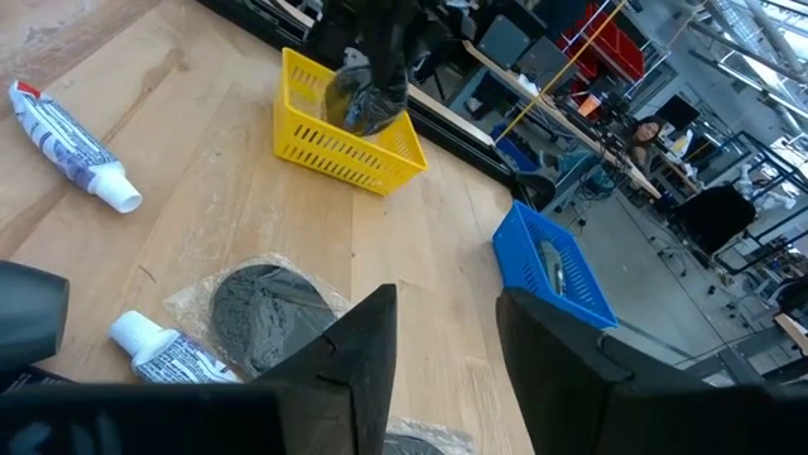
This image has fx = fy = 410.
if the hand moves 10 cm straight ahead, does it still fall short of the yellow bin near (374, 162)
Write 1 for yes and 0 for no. 1
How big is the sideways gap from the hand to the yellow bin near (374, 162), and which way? Probably 1.7 in left.
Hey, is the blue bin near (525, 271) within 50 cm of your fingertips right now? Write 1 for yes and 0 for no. 1
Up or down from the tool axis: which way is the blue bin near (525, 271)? It's down.
